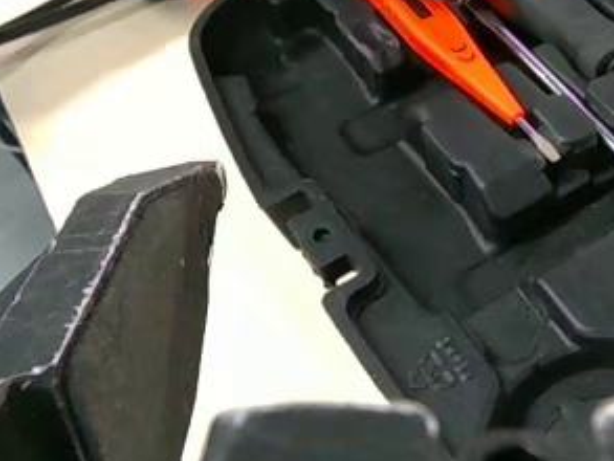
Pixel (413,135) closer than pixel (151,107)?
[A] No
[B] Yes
B
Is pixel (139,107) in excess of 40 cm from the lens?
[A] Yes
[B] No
B
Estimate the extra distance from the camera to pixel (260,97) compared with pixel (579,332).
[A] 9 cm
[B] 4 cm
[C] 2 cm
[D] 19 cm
A
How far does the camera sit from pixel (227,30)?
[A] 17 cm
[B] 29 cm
B
